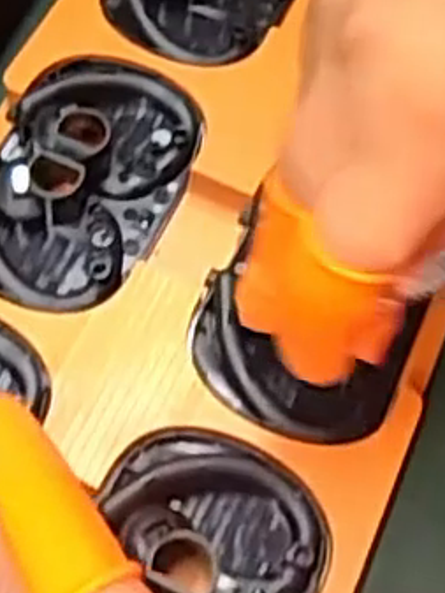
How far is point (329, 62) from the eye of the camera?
229 millimetres

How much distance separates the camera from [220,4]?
36.2 centimetres

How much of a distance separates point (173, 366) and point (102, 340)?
0.068 ft

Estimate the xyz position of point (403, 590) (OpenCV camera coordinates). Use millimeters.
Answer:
(49, 78, 313)

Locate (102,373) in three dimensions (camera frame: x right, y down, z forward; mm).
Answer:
(-32, 20, 294)

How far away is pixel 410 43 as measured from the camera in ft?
0.709

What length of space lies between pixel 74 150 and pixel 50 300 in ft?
0.150

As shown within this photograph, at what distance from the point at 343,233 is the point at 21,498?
0.085 m

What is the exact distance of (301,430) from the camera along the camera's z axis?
29.4 centimetres

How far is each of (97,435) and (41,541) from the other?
0.230 feet

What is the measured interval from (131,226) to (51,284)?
0.101 ft

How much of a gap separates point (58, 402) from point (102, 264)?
0.043m

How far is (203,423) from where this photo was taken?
0.292m

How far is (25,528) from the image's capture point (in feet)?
0.722

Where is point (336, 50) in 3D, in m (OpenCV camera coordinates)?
(0.025, -0.052, 0.226)

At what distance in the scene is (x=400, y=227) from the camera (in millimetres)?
218

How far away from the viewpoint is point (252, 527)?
289 millimetres

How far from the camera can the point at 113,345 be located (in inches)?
11.78
